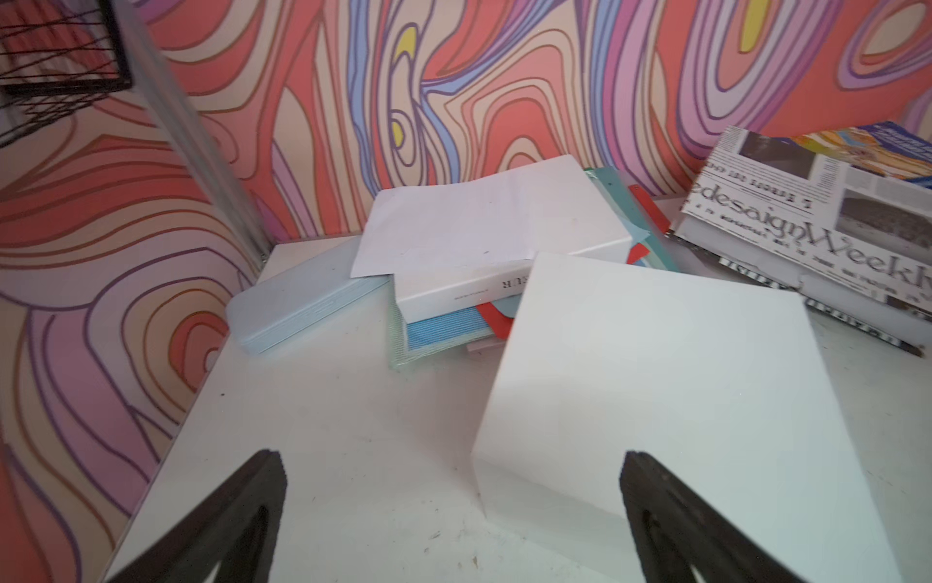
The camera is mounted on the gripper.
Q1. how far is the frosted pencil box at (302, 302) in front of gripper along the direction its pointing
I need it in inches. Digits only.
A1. 11.4

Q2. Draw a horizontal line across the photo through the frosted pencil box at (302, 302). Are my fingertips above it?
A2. no

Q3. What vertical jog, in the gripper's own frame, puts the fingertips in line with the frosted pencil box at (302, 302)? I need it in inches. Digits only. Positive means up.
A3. -4.4

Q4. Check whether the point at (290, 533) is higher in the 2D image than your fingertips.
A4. no

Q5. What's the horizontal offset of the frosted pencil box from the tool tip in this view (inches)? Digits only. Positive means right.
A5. -8.0

